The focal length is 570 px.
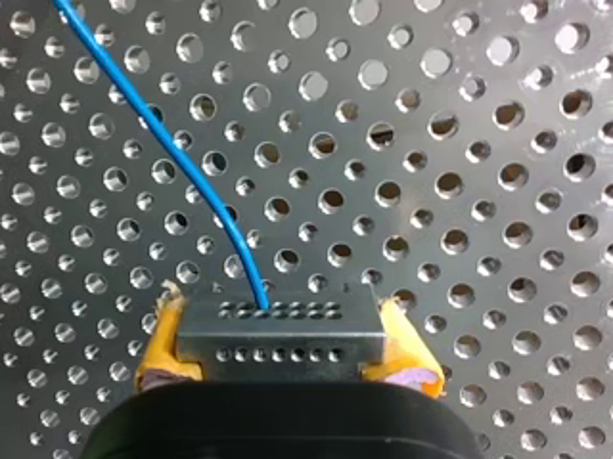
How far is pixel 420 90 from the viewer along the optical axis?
0.634 feet

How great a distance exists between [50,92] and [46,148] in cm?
2.1

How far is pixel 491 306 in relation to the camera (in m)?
0.209

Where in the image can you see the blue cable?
(179, 159)

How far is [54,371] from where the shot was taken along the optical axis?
243 mm

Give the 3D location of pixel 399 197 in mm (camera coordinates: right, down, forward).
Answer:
(32, -11, 205)

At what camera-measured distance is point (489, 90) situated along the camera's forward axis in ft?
0.625

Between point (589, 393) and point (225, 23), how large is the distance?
0.602ft

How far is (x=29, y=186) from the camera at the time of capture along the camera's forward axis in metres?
0.222

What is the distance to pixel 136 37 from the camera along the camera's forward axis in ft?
0.659

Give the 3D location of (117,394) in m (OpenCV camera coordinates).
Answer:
(-0.081, 0.071, 0.242)

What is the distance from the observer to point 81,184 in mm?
218

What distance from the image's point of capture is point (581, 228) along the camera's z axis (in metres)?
0.203

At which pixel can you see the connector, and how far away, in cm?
(280, 324), 11.4 cm

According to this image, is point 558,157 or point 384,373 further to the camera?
point 558,157

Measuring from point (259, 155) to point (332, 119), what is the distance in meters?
0.029

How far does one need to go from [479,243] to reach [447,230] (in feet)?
0.039

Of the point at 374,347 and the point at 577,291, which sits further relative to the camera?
the point at 577,291

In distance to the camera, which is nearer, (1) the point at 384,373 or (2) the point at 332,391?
(2) the point at 332,391
